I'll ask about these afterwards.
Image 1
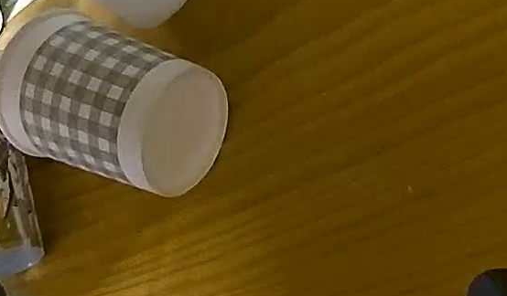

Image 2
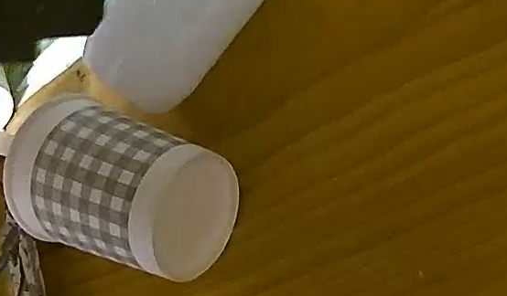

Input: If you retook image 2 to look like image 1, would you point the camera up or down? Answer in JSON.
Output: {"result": "down"}
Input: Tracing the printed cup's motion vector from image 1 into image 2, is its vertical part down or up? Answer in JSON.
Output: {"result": "down"}
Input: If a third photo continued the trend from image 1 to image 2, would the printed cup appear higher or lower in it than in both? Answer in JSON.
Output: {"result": "lower"}
